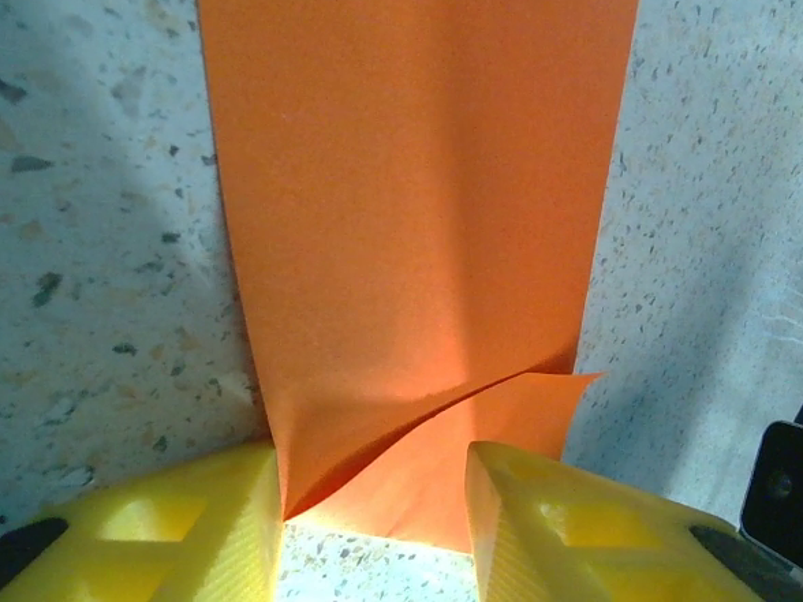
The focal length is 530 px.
Operator: In the image from the wrist camera, what shift lines the gripper up on the orange paper @ x=415, y=100? Roughly is fine.
Robot: right 0 in, then up 2 in
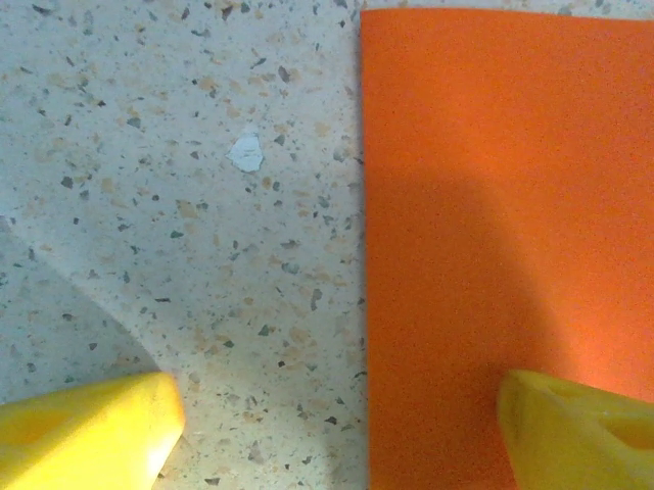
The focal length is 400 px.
Operator: In the image from the wrist camera, what shift lines the gripper up on the orange paper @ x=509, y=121? Roughly is fine.
Robot: right 2 in, then up 2 in
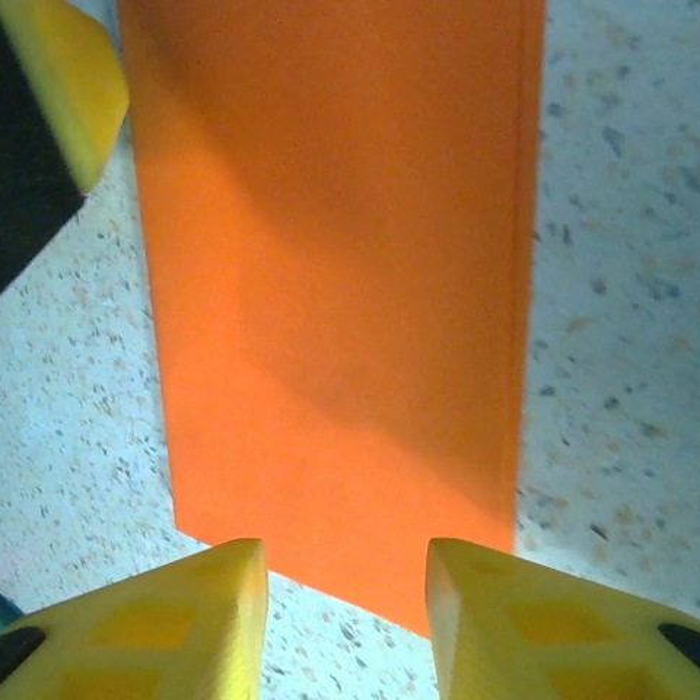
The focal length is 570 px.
Operator: In the image from the wrist camera, what shift lines the gripper up on the orange sheet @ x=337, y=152? Roughly is fine.
Robot: left 0 in, then up 2 in
